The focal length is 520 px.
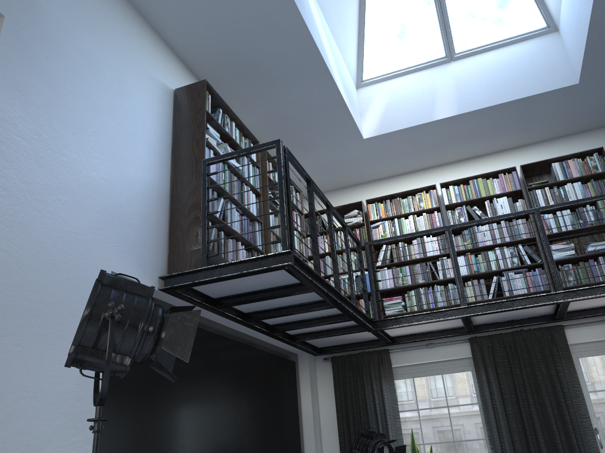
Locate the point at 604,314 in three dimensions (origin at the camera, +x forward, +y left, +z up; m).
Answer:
(5.23, -3.02, -1.09)

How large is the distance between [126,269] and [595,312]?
15.1 ft

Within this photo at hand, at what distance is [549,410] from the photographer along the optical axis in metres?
5.03

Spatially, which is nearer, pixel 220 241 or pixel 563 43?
pixel 220 241

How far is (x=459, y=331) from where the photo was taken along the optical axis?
567cm

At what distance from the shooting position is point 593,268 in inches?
207

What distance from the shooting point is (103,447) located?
2.86 metres

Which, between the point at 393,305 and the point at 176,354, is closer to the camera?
the point at 176,354

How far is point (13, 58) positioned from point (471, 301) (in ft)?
15.4

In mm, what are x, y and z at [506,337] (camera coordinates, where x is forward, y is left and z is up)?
(5435, -2119, -1368)

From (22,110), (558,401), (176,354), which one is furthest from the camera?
(558,401)

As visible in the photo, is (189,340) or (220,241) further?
(220,241)

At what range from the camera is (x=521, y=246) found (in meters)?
5.59

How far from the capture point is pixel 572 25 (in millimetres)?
4989

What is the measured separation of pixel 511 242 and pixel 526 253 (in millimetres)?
191

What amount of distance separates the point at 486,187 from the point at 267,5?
333 centimetres

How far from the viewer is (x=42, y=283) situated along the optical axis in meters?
2.56

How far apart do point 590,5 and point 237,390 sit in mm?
4374

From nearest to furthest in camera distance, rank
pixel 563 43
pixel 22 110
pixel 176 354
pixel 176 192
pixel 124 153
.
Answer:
pixel 176 354
pixel 22 110
pixel 124 153
pixel 176 192
pixel 563 43

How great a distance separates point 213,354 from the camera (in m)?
4.19

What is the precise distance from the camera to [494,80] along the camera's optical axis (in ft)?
18.3

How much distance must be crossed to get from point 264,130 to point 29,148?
10.2 feet

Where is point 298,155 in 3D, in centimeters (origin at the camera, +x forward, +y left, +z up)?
(608, 5, 58)
